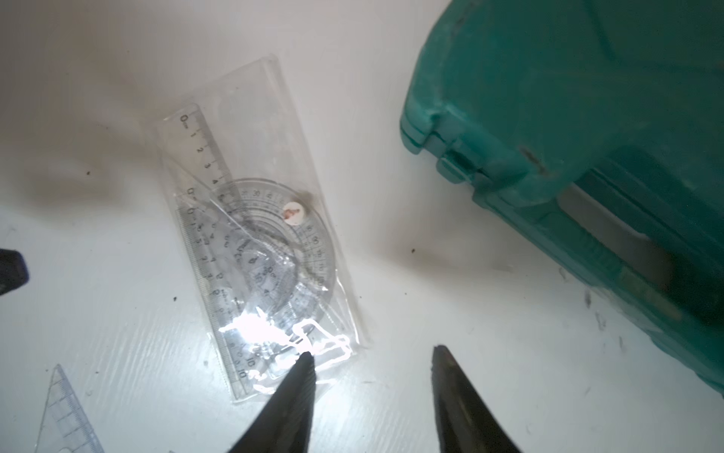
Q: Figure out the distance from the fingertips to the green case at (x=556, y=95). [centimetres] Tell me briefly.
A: The green case at (x=556, y=95) lies roughly 11.7 cm from the fingertips.
